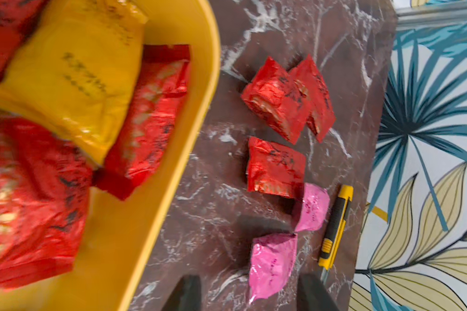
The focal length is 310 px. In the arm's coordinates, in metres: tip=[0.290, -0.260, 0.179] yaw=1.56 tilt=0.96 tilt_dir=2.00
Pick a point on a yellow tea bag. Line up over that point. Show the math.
Yellow tea bag: at (71, 74)
Spot straight below the gripper: (67, 192)
Error right in the image ≈ -0.005 m
Error up in the image ≈ 0.060 m
Image right, in the arm's axes = (cos(yaw), sin(yaw)) = (cos(1.56), sin(1.56)) = (0.011, 1.000)
Image up, in the arm's axes = (-sin(yaw), cos(yaw)) = (-1.000, 0.011)
Move = error right · image right + error up · image up = -0.005 · (0.011, 1.000) + 0.060 · (-1.000, 0.011) = (-0.060, -0.004) m
Goal = tip + move = (0.290, -0.260) + (-0.060, -0.004) = (0.230, -0.264) m
Distance to move = √((-0.060)² + (-0.004)²) = 0.060 m
Lined up to begin with (within 0.02 m)? 0.060 ≥ 0.02, so no
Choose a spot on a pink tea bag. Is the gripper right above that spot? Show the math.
Pink tea bag: at (309, 211)
Spot straight below the gripper: (67, 192)
Error right in the image ≈ 0.266 m
Error up in the image ≈ -0.098 m
Image right, in the arm's axes = (cos(yaw), sin(yaw)) = (cos(1.56), sin(1.56)) = (0.011, 1.000)
Image up, in the arm's axes = (-sin(yaw), cos(yaw)) = (-1.000, 0.011)
Move = error right · image right + error up · image up = 0.266 · (0.011, 1.000) + (-0.098) · (-1.000, 0.011) = (0.101, 0.265) m
Goal = tip + move = (0.290, -0.260) + (0.101, 0.265) = (0.391, 0.005) m
Distance to move = √(0.101² + 0.265²) = 0.284 m
Lined up (within 0.02 m)? 0.284 ≥ 0.02, so no
